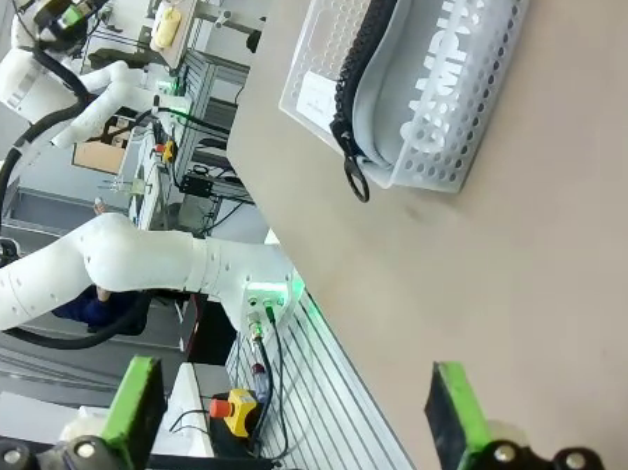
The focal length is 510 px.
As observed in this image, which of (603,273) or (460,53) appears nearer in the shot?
(603,273)

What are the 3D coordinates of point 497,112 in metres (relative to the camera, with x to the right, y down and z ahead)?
(0.155, -0.100, 0.402)

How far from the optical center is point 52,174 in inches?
173.31

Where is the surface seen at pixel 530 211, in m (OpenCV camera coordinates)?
(0.162, -0.016, 0.359)

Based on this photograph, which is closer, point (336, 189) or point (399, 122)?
point (399, 122)

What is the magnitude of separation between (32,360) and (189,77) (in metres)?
2.446

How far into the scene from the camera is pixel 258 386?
1024 millimetres

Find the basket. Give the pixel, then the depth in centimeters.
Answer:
(493, 39), 36.1 centimeters

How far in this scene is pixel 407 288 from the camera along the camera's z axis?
513 mm

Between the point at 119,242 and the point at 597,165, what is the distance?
31.29 inches

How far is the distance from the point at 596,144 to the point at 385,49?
17.2cm

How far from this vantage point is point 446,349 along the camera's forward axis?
1.432 ft

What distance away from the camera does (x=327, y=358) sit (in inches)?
32.79

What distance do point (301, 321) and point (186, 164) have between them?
1.632 metres

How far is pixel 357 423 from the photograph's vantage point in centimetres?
72.1

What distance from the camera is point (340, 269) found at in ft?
2.165

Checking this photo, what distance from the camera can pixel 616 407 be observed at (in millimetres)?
260

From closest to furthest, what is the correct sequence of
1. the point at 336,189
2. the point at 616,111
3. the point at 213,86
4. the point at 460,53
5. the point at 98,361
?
the point at 616,111 < the point at 460,53 < the point at 336,189 < the point at 213,86 < the point at 98,361
